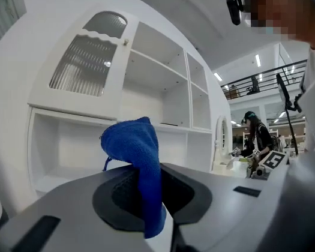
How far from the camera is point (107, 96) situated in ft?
0.828

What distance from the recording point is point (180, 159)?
2.640 ft

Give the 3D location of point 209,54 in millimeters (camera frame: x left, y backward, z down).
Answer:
(-2530, -3302, -3328)

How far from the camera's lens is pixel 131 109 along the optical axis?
0.557 metres

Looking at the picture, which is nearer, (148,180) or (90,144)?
(148,180)

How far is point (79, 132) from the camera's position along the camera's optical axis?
38.5 centimetres

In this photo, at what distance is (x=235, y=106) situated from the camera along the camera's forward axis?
10.598 ft

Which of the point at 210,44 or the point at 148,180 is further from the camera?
the point at 210,44

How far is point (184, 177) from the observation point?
0.242ft

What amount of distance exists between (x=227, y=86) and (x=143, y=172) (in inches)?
207.08

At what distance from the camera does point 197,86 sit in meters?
0.602

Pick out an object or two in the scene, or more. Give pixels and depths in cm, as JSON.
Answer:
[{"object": "cloth", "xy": [137, 157], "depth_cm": 8.8}]

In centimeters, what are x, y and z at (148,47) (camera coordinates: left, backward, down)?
(6.1, -55.7, -60.6)

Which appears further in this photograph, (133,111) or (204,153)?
(204,153)

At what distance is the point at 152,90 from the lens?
66.1 centimetres

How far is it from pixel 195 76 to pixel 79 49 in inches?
35.87

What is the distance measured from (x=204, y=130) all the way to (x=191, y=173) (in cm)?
59.7

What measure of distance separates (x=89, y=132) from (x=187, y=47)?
1.635 metres
